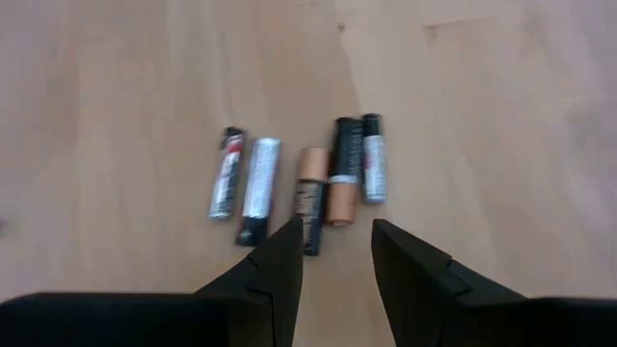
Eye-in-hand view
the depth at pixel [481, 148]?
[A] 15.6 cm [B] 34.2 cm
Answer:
[A] 15.6 cm
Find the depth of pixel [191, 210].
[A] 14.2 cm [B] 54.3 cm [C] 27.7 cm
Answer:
[A] 14.2 cm
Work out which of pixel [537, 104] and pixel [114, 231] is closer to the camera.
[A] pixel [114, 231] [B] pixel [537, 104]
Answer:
[A] pixel [114, 231]
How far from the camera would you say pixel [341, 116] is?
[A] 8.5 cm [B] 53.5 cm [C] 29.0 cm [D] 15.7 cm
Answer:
[D] 15.7 cm
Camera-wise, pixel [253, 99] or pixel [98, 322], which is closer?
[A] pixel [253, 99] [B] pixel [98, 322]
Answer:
[B] pixel [98, 322]
